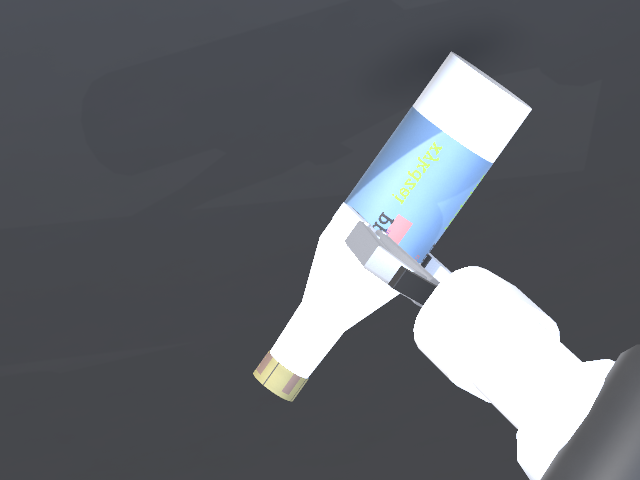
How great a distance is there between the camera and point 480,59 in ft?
4.648

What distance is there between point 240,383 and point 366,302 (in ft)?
1.654

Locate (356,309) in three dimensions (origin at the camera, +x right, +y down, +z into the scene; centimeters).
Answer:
(2.2, 4.2, 138.8)

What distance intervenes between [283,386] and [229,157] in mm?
155

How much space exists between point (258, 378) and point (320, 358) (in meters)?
0.040

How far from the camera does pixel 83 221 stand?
1.486 metres

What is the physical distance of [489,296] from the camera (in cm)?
126.8

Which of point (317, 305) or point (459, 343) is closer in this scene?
point (459, 343)

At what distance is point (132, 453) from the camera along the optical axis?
1.973m

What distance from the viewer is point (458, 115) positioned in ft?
4.459

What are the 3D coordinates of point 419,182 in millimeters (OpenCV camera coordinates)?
(59, -34, 1365)

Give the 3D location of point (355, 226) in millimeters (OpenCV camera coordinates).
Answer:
(21, -8, 1332)

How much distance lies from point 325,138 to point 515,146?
0.161m

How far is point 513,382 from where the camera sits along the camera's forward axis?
123.6 centimetres

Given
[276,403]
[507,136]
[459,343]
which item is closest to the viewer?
[459,343]

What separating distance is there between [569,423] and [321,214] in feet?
1.445

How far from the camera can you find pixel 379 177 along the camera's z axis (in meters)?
1.375

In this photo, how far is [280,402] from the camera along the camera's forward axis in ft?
6.398

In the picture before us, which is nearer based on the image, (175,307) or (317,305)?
(317,305)

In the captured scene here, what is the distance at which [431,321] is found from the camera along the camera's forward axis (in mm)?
1284

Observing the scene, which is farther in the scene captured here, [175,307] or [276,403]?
[276,403]

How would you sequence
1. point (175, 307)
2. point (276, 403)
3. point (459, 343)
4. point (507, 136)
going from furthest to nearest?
point (276, 403), point (175, 307), point (507, 136), point (459, 343)

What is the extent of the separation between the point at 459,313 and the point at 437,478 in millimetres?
1068
